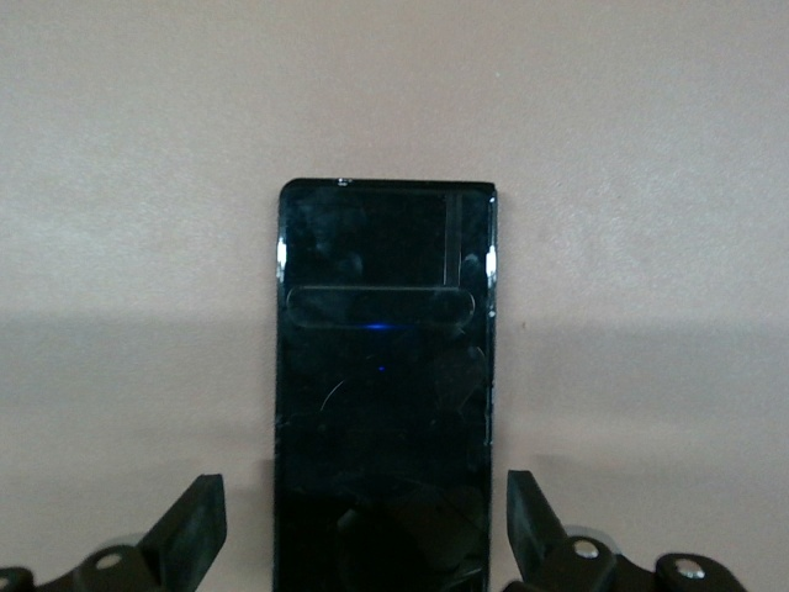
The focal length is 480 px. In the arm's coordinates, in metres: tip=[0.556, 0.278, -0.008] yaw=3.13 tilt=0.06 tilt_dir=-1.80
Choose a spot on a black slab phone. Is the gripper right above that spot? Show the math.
Black slab phone: at (387, 262)
Where the gripper would land: (368, 482)
Gap right in the image ≈ 0.008 m
Gap up in the image ≈ 0.075 m
Image right, in the arm's axes = (cos(yaw), sin(yaw)) = (cos(3.13), sin(3.13)) = (-1.000, 0.012)
Image up, in the arm's axes = (-sin(yaw), cos(yaw)) = (-0.012, -1.000)
Move = gap right · image right + gap up · image up = 0.008 · (-1.000, 0.012) + 0.075 · (-0.012, -1.000) = (-0.009, -0.075) m
New position = tip + move = (0.556, 0.278) + (-0.009, -0.075) = (0.547, 0.203) m
Distance to move = √((-0.009)² + (-0.075)²) = 0.076 m
Lined up (within 0.02 m)? 0.076 ≥ 0.02, so no
